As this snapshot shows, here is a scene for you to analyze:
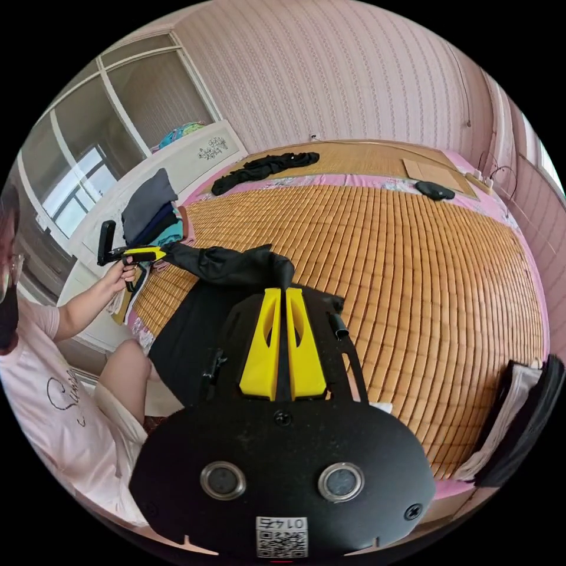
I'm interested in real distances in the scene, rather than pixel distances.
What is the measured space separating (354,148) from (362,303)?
131.3 cm

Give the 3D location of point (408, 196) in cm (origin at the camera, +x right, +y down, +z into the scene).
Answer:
(50.3, -37.3, 50.1)

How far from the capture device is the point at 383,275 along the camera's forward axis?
0.38m

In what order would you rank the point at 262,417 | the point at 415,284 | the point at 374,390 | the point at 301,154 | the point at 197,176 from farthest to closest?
the point at 197,176 → the point at 301,154 → the point at 415,284 → the point at 374,390 → the point at 262,417

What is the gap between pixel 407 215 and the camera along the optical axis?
1.489ft

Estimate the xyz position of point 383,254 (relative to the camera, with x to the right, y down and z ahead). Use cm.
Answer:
(27.2, -9.2, 40.4)

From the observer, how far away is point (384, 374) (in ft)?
0.87

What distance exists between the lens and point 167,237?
61.1 centimetres

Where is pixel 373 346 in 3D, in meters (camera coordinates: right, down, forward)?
(0.182, 0.120, 0.299)

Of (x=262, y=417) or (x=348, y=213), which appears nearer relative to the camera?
(x=262, y=417)

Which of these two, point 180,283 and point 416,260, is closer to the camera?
point 416,260

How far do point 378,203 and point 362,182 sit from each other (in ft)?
0.67

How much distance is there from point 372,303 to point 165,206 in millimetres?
886

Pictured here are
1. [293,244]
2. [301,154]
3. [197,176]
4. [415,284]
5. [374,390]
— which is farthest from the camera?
[197,176]

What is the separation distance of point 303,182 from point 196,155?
4.211 feet

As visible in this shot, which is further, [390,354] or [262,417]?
[390,354]

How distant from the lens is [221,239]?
0.67 meters

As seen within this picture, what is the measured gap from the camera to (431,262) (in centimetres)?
34.3

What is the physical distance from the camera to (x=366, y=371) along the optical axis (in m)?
0.28

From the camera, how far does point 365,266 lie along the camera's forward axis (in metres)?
0.40

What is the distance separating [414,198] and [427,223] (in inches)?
6.37

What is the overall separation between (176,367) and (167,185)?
77.0 cm

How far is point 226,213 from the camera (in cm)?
80.8
